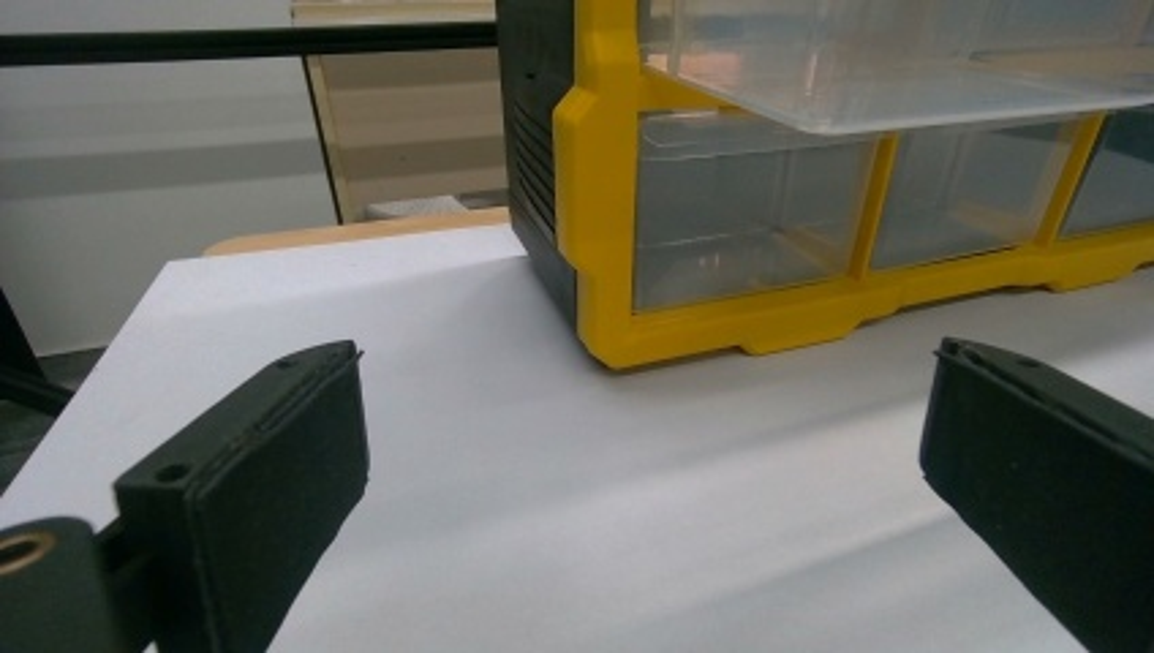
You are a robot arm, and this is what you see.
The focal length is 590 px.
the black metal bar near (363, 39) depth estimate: 93 cm.
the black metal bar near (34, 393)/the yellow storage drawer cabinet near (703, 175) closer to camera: The yellow storage drawer cabinet.
